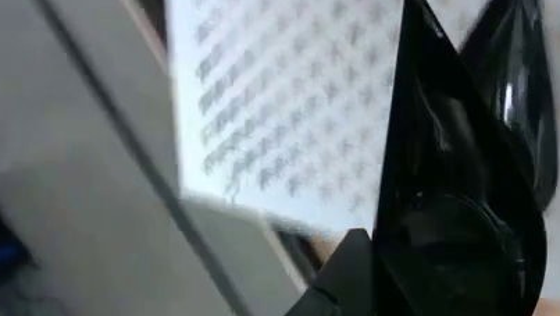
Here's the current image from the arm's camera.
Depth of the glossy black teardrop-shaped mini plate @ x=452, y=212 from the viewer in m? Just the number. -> 0.111
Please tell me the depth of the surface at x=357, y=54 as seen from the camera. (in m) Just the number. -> 0.183
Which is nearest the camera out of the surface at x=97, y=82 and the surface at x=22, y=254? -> surface at x=97, y=82
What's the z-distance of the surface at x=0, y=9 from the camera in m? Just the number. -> 1.934
